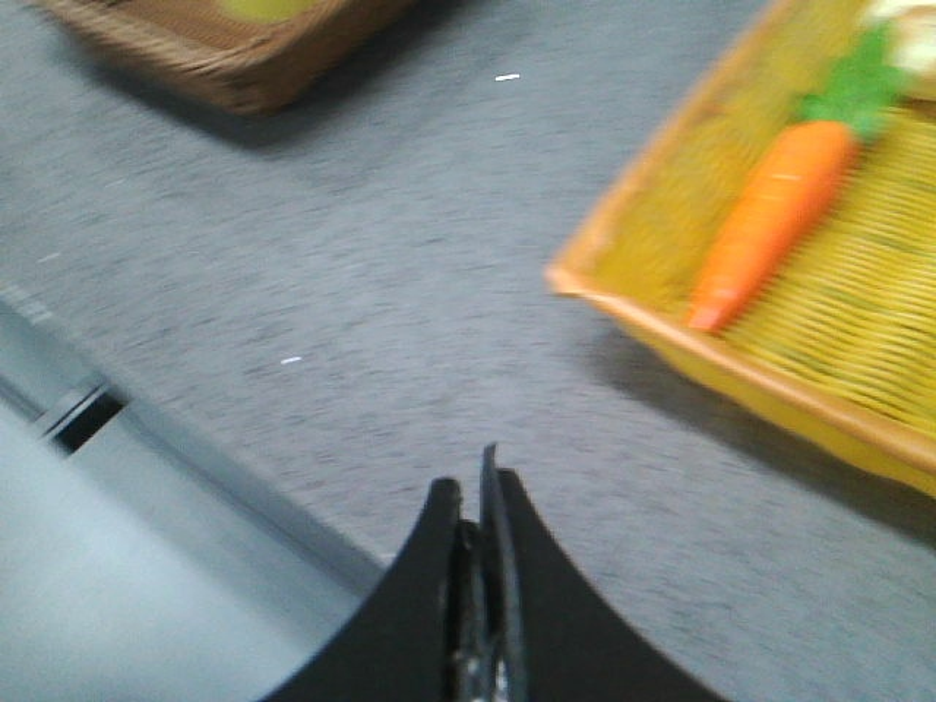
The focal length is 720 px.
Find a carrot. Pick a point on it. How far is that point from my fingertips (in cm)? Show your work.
Where the fingertips would meet: pixel (482, 531), depth ≈ 11.7 cm
Carrot: pixel (791, 189), depth ≈ 34.2 cm
Ahead = object depth - fingertip depth = 34.2 - 11.7 = 22.5 cm
Right of the fingertips ≈ 15.2 cm
Down from the fingertips ≈ -10.0 cm
Straight-line distance = √(ahead² + right² + down²) = √(22.5² + 15.2² + (-10.0)²) = 28.9 cm
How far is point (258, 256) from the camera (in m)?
0.391
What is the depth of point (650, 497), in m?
0.296
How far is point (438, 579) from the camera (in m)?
0.082
